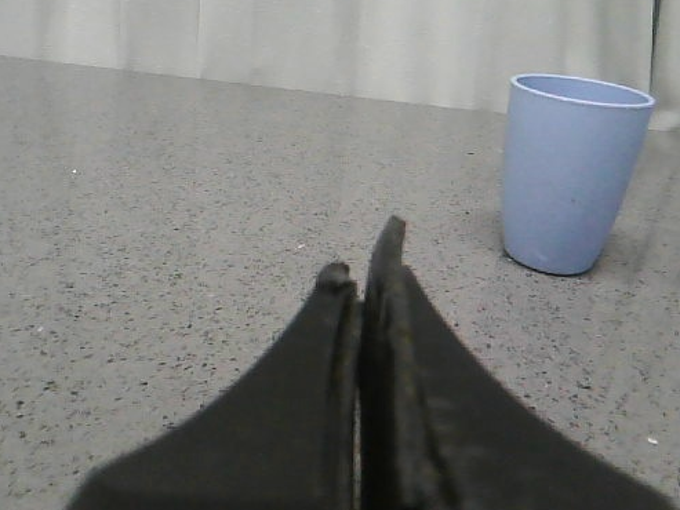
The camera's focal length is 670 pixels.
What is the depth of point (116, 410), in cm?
24.8
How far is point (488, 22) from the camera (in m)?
0.77
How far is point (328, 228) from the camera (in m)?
0.43
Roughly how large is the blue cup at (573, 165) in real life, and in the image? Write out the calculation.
Physical span ≈ 12.1 cm
Edge pixels: (560, 273), (584, 78)
Span in pixels = sqrt((584 - 560)^2 + (273 - 78)^2) = 196 px
